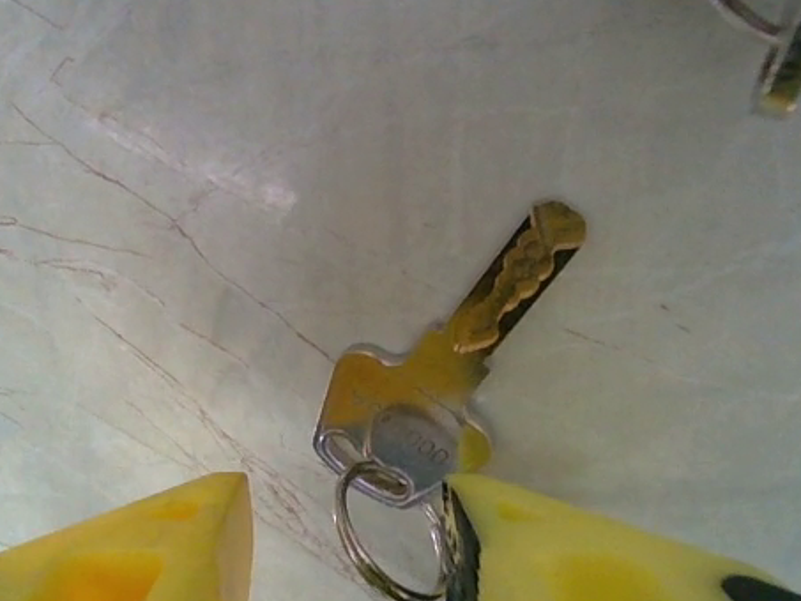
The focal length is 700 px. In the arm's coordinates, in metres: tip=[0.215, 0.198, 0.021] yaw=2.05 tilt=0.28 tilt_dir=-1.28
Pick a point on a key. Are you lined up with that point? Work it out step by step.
Key: at (400, 419)
Spot straight below the gripper: (365, 456)
Gap right in the picture ≈ 0.005 m
Gap up in the picture ≈ 0.008 m
Picture right, in the arm's axes = (cos(yaw), sin(yaw)) = (cos(2.05), sin(2.05)) = (-0.461, 0.887)
Picture up, in the arm's axes = (-sin(yaw), cos(yaw)) = (-0.887, -0.461)
Move = gap right · picture right + gap up · picture up = 0.005 · (-0.461, 0.887) + 0.008 · (-0.887, -0.461) = (-0.009, 0.001) m
New position = tip + move = (0.215, 0.198) + (-0.009, 0.001) = (0.206, 0.199) m
Length of the move = √((-0.009)² + 0.001²) = 0.009 m
Lined up (within 0.02 m)? 0.009 < 0.02, so yes
